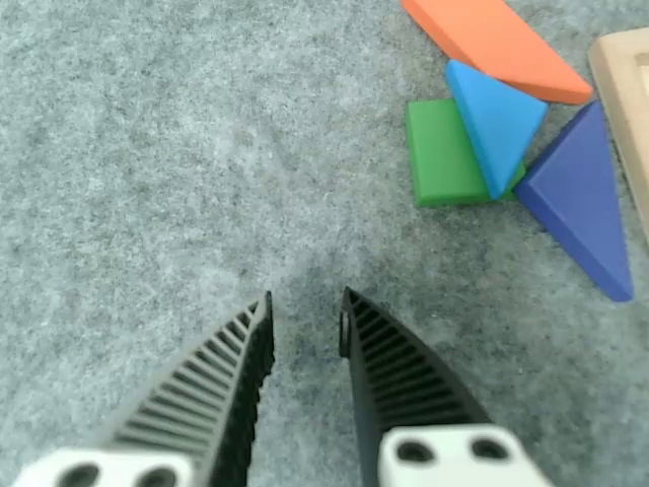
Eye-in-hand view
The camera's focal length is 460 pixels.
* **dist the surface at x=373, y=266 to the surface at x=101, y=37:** 13.4 centimetres
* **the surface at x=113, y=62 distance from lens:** 17.0 centimetres
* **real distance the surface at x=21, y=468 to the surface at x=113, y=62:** 14.1 centimetres
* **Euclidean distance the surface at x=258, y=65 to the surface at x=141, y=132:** 4.8 centimetres
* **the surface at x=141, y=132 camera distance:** 16.3 centimetres
